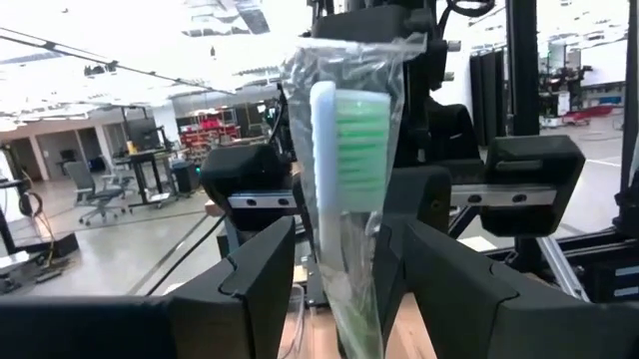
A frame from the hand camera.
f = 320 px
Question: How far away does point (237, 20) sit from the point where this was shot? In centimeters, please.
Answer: 446.9

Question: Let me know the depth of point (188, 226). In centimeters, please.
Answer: 416.3

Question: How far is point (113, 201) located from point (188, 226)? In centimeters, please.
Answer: 192.2

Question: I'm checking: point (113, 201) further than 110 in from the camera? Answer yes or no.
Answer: yes

